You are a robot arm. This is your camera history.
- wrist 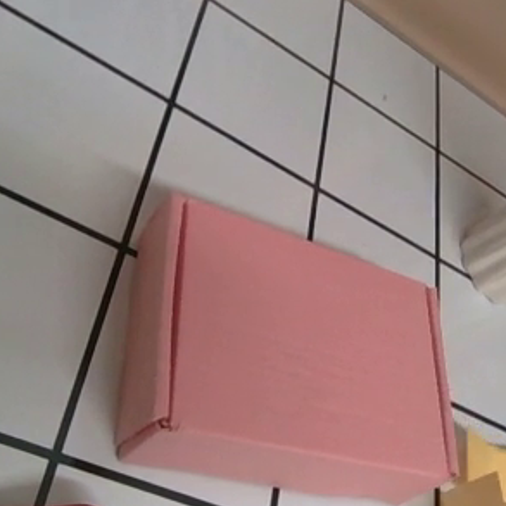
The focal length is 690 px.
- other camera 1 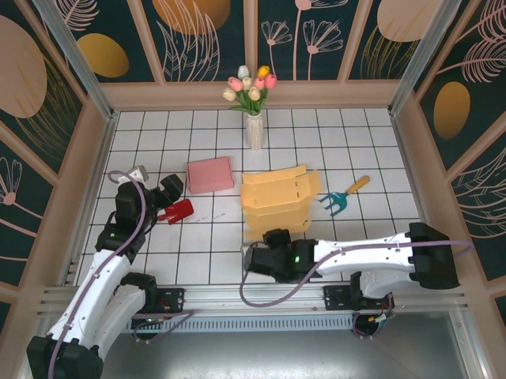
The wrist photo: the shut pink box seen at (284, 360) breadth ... 11.2 centimetres.
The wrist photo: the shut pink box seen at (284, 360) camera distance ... 28.6 centimetres.
